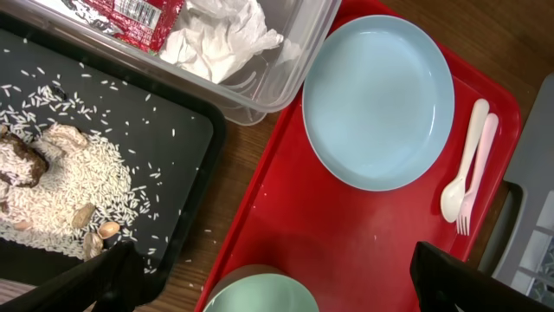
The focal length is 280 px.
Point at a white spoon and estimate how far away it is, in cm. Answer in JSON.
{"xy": [453, 194], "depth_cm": 34.6}
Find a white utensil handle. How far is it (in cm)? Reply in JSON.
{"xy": [479, 112], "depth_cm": 34.6}
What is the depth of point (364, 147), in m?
0.317
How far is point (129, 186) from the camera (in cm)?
26.1
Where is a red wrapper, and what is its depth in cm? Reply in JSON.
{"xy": [144, 17], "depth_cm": 22.3}
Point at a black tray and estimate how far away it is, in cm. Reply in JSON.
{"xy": [29, 265], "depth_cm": 24.6}
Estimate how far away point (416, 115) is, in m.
0.329
